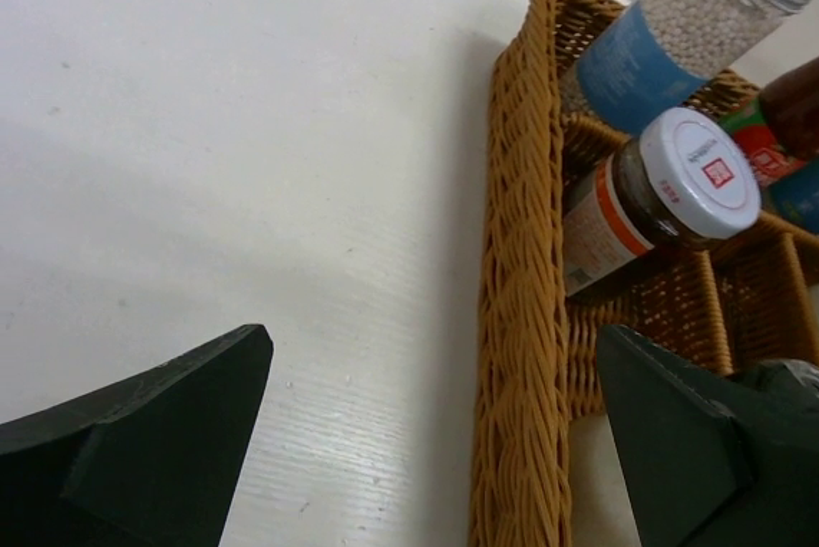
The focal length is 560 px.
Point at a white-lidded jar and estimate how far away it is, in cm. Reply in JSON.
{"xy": [677, 191], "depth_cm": 22.4}
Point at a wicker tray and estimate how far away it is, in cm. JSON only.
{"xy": [737, 303], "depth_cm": 36.0}
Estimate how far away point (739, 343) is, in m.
0.348
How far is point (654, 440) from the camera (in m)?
0.108
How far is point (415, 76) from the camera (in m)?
0.329
